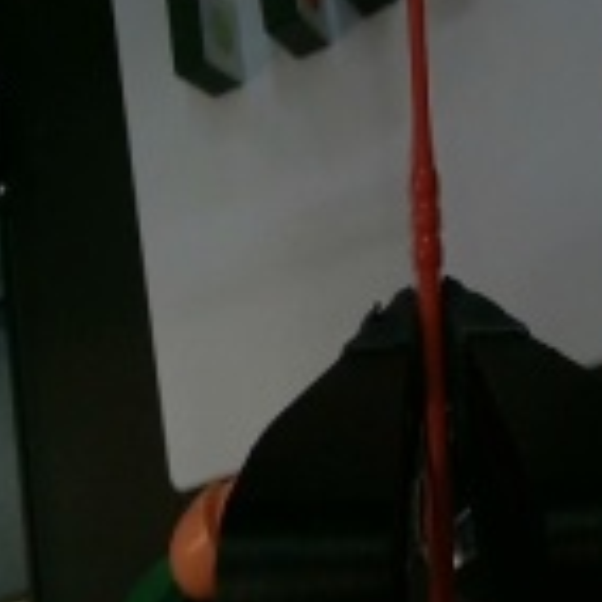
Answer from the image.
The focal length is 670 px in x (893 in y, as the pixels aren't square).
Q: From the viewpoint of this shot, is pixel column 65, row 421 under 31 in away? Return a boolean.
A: True
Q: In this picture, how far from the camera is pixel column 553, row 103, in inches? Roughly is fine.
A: Maybe 12 in.
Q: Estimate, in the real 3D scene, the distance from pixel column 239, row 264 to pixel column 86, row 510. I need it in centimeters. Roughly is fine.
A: Somewhere around 15 cm.
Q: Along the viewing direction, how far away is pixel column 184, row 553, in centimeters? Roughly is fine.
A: Somewhere near 35 cm.
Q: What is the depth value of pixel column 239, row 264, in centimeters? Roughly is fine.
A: It's about 37 cm away.
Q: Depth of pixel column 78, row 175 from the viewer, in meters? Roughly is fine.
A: 0.43 m, roughly.
